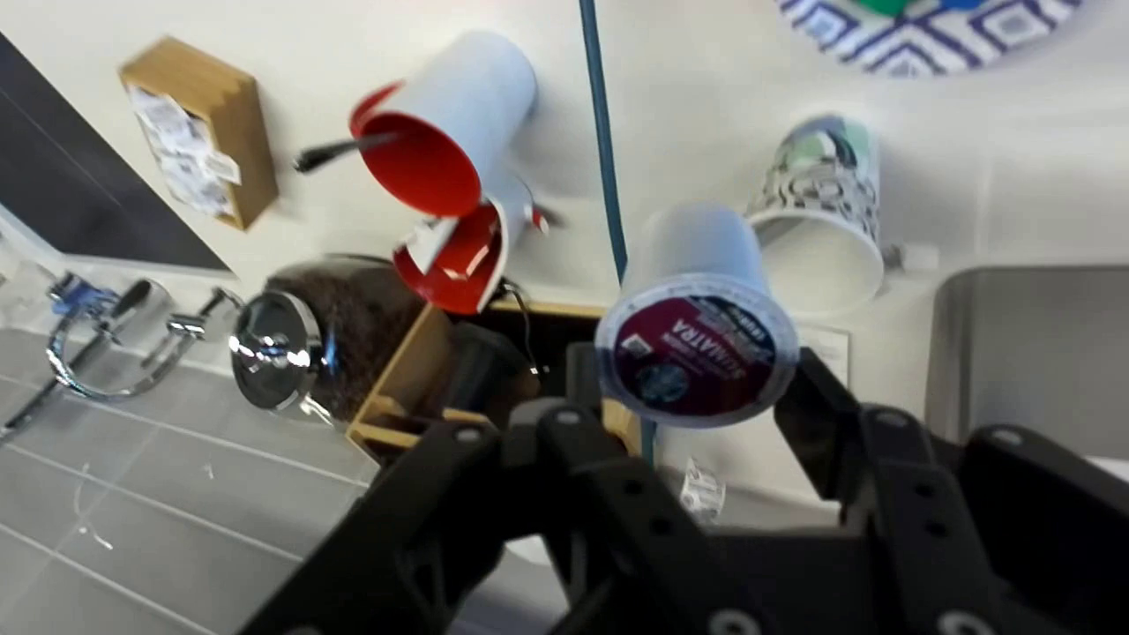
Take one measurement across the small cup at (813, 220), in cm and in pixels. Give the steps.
Physical span ≈ 12.3 cm
Edge pixels: (809, 120), (818, 315)
Apparent span = √((818 − 809)² + (315 − 120)²) = 195 px
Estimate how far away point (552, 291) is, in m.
0.683
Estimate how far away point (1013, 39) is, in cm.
31.1
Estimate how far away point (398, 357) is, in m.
0.723
